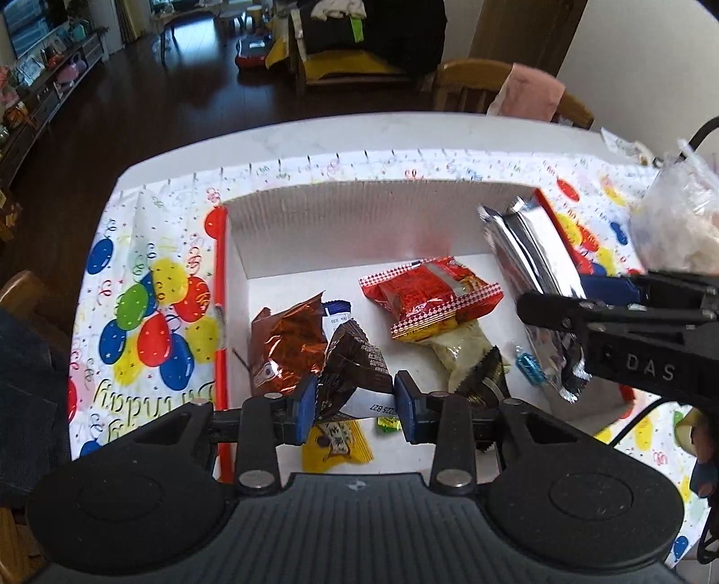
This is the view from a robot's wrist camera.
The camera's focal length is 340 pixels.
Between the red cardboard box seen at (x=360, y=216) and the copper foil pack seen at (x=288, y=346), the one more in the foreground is the copper foil pack.
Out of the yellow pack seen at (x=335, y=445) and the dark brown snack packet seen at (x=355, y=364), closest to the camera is the dark brown snack packet.
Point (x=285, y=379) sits 21.7 centimetres from the camera.
